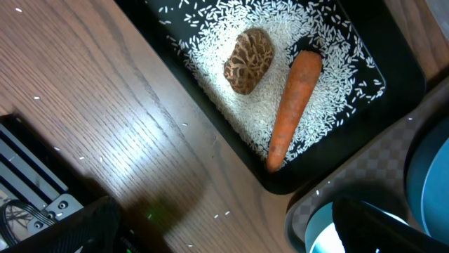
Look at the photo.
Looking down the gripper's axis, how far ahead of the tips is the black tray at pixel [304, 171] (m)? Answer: ~0.133 meters
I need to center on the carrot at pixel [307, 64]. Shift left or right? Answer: Right
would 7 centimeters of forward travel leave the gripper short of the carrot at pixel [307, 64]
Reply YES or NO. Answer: YES
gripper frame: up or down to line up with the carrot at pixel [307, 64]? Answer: Up
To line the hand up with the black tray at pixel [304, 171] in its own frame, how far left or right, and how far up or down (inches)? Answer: Right by 3.4 inches, down by 3.2 inches
